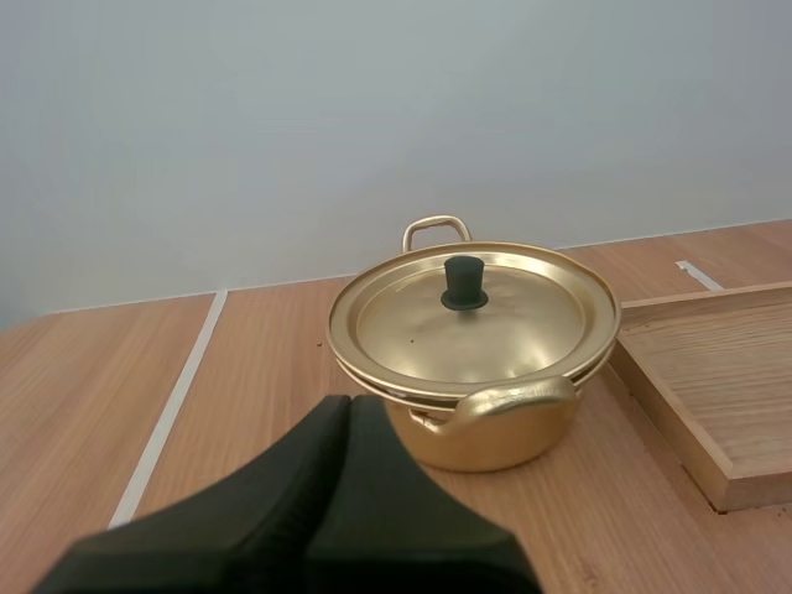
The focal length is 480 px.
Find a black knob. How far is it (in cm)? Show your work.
Position in the image: (463, 296)
Edges: (464, 256), (464, 309)
Span in the image = 309 - 256 = 53 px
Actual span ~ 3.0 cm
Distance from the camera = focal length * actual span / span in the image = 480 * 3.0 / 53 = 27.2 cm
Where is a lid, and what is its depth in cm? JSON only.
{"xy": [441, 324], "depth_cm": 27.1}
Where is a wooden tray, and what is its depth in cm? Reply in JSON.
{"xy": [702, 359], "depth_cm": 32.2}
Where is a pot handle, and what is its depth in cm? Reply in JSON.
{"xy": [493, 401], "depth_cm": 20.0}
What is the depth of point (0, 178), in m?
0.411
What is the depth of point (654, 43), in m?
0.411
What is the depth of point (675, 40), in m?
0.411
